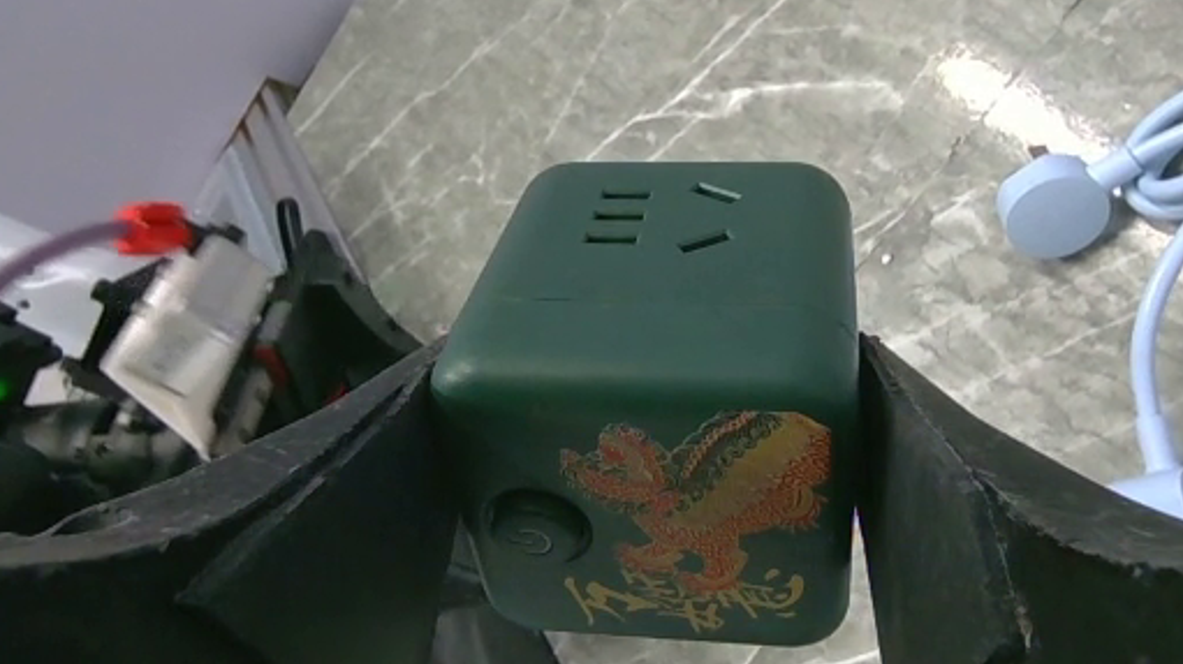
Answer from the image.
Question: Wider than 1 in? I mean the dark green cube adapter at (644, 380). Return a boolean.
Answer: True

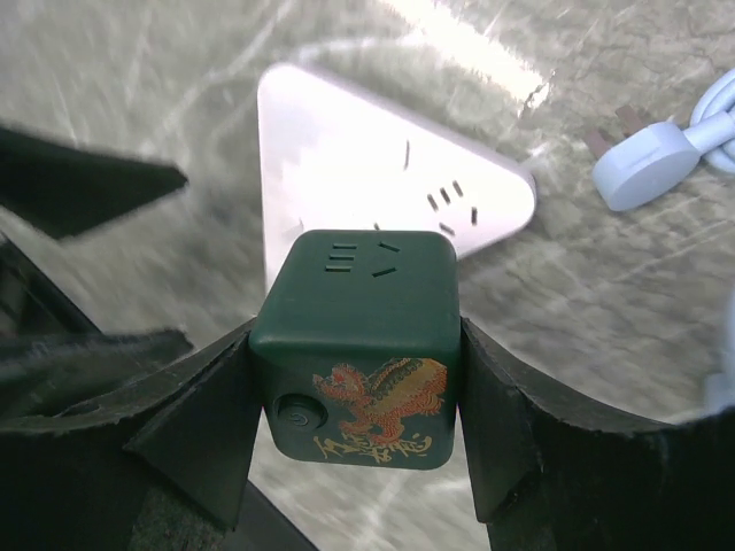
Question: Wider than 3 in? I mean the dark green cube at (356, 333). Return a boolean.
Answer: False

